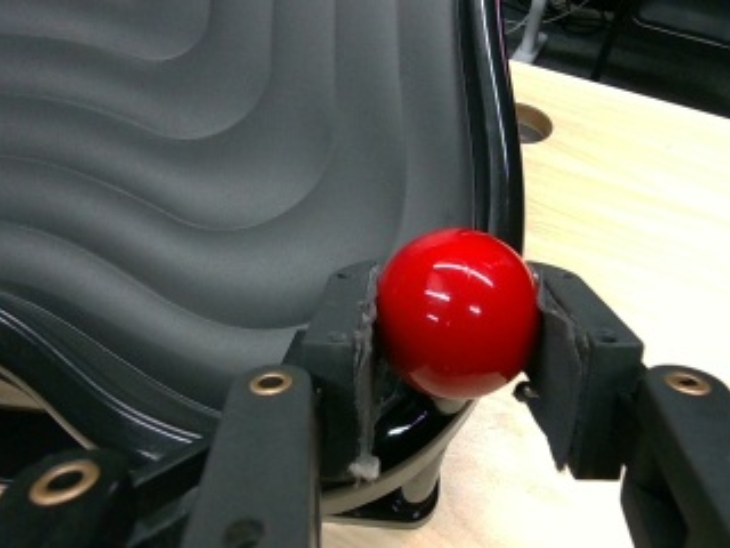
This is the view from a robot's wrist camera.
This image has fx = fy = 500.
[request] Using depth, how far is pixel (644, 304) from pixel (548, 245)?
[reply] 6.2 centimeters.
[request] What is the distance between the camera and pixel (642, 53)?
[reply] 159.1 centimeters.
[request] Find the depth of pixel (562, 106).
[reply] 37.1 centimeters.
[request] Do you think pixel (719, 412) or pixel (644, 304) is closer to the camera?
[reply] Pixel (719, 412).
[request] What's farther from the viewpoint: pixel (352, 425) or pixel (525, 471)?
[reply] Pixel (525, 471).
